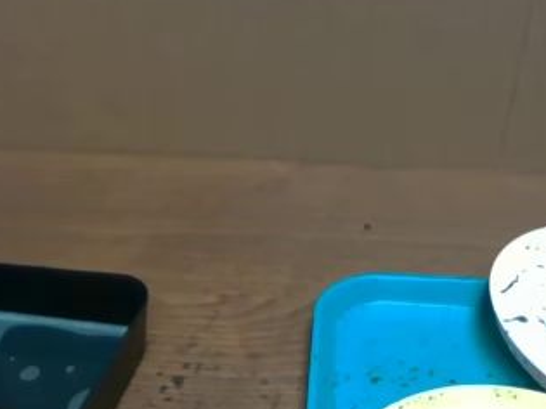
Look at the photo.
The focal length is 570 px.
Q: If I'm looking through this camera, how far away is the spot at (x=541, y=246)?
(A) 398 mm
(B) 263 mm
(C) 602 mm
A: A
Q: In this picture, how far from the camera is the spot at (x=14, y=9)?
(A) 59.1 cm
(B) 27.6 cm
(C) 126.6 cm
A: A
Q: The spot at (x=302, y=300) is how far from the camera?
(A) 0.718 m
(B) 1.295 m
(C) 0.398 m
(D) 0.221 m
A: C
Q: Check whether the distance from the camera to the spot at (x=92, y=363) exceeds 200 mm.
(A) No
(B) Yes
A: B
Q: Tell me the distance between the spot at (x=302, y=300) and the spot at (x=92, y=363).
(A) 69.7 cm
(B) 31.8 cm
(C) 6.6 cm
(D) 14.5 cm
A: D
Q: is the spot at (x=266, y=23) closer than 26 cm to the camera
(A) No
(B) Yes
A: A
